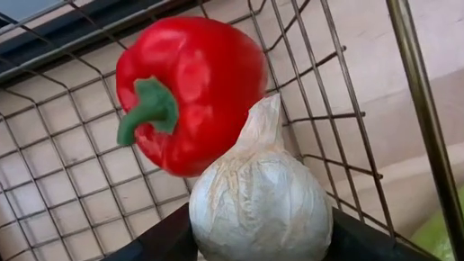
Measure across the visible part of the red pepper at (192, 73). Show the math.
Physical span ~ 8.5 cm
Endpoints: (146, 157), (221, 23)
Span in pixels = sqrt((221 - 146)**2 + (157 - 23)**2) = 154 px
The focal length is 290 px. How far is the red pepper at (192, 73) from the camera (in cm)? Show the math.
Distance from the camera = focal length * physical span / span in pixels = 290 * 8.5 / 154 = 16.0 cm
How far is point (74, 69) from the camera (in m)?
0.21
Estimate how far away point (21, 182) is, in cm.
23.1
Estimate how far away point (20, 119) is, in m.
0.22
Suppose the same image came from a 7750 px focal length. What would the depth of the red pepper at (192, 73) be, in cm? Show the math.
Distance from the camera = focal length * physical span / span in pixels = 7750 * 8.5 / 154 = 427.8 cm
